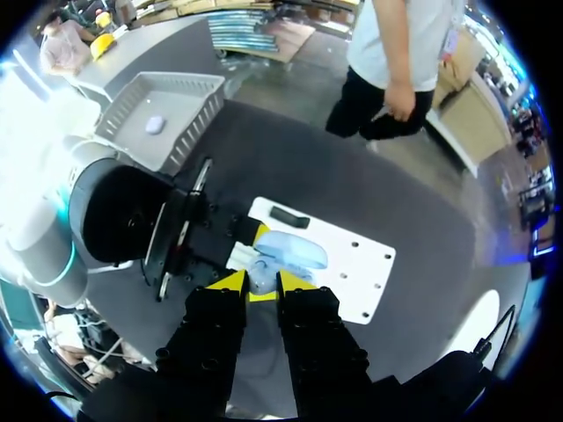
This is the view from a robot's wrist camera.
> Determine whether the grey basket at (x=190, y=83) is positioned at a distance of less than 20 centimeters from the camera. Write 1 for yes and 0 for no.
0
> Determine whether the case at (x=296, y=253) is positioned at a distance of less than 30 centimeters from the camera. Write 1 for yes and 0 for no.
1
> Determine whether point (x=198, y=221) is positioned at a distance of less than 5.9 centimeters from the camera. Write 1 for yes and 0 for no.
0
> Determine whether point (x=223, y=105) is positioned at a distance of less than 70 centimeters from the camera. Write 1 for yes and 0 for no.
1
